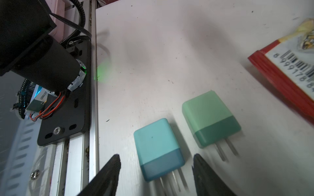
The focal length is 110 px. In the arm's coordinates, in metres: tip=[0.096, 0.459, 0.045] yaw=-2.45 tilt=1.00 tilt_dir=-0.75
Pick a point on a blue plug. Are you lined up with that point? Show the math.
Blue plug: pixel (158, 145)
Spot straight below the gripper: (157, 159)
Gap right in the picture ≈ 0.001 m
Gap up in the picture ≈ 0.011 m
Picture right, in the arm's axes = (cos(yaw), sin(yaw)) = (cos(-2.45), sin(-2.45)) = (-0.770, -0.638)
Picture up, in the arm's axes = (-sin(yaw), cos(yaw)) = (0.638, -0.770)
Move = gap right * picture right + gap up * picture up = 0.001 * (-0.770, -0.638) + 0.011 * (0.638, -0.770) = (0.006, -0.009) m
New position = tip + move = (0.096, 0.459) + (0.006, -0.009) = (0.102, 0.450) m
Length of the move = sqrt(0.006^2 + (-0.009)^2) = 0.011 m
Lined up (within 0.02 m)? 0.011 < 0.02, so yes
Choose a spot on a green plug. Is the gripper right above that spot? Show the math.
Green plug: pixel (210, 119)
Spot straight below the gripper: (157, 159)
Gap right in the picture ≈ 0.054 m
Gap up in the picture ≈ 0.032 m
Picture right, in the arm's axes = (cos(yaw), sin(yaw)) = (cos(-2.45), sin(-2.45)) = (-0.770, -0.638)
Picture up, in the arm's axes = (-sin(yaw), cos(yaw)) = (0.638, -0.770)
Move = gap right * picture right + gap up * picture up = 0.054 * (-0.770, -0.638) + 0.032 * (0.638, -0.770) = (-0.021, -0.059) m
New position = tip + move = (0.096, 0.459) + (-0.021, -0.059) = (0.075, 0.400) m
Length of the move = sqrt((-0.021)^2 + (-0.059)^2) = 0.063 m
Lined up (within 0.02 m)? 0.063 >= 0.02, so no
